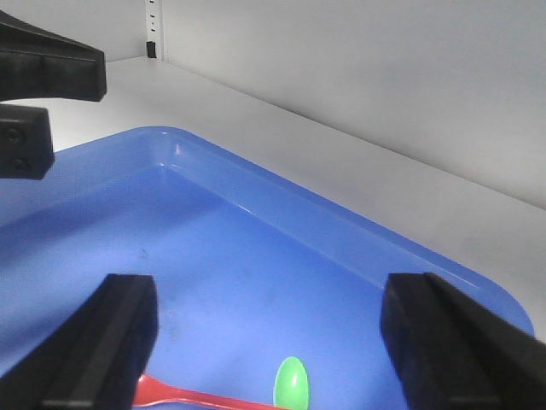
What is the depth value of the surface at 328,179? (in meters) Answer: 0.40
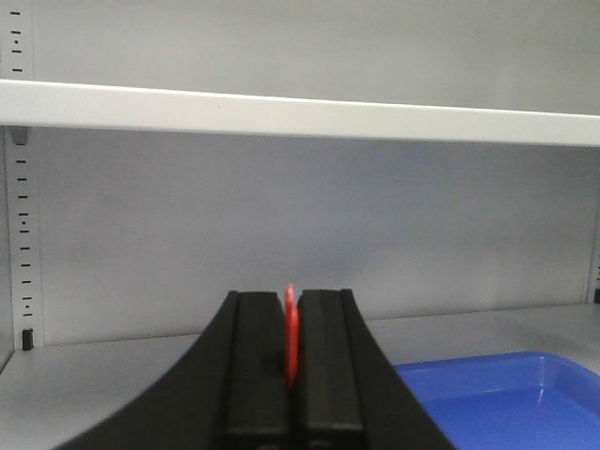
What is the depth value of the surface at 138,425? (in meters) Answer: 0.06
